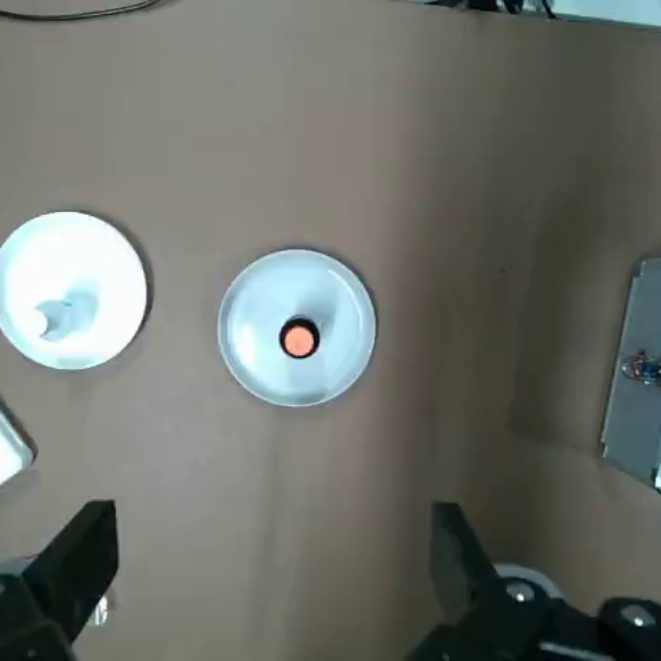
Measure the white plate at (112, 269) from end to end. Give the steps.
Physical size ≈ 18.8 cm
Endpoints: (11, 233), (126, 348)
Apparent size = √((126 - 11)² + (348 - 233)²) = 163 px
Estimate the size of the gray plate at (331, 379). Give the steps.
Physical size ≈ 18.6 cm
Endpoints: (218, 328), (376, 328)
Apparent size = 376 - 218 = 158 px
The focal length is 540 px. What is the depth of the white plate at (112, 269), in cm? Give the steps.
Distance = focal length × physical size / apparent size = 540 × 18.8 / 163 = 62.3 cm
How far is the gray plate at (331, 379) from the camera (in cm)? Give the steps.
Distance = focal length × physical size / apparent size = 540 × 18.6 / 158 = 63.6 cm
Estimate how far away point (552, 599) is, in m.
0.09
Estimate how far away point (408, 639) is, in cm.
68.1
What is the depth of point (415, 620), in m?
0.68
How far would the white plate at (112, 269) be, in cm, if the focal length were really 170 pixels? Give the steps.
Distance = focal length × physical size / apparent size = 170 × 18.8 / 163 = 19.6 cm
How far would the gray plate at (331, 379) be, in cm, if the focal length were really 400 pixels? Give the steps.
Distance = focal length × physical size / apparent size = 400 × 18.6 / 158 = 47.1 cm
